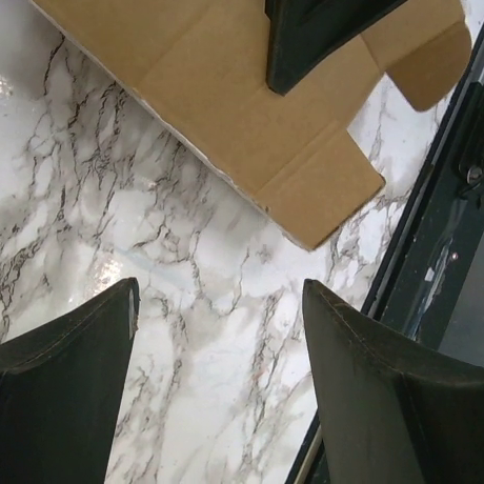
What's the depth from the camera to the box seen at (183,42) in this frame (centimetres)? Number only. 18.9
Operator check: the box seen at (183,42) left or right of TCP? left
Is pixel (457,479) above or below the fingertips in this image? below
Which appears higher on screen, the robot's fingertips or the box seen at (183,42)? the box seen at (183,42)
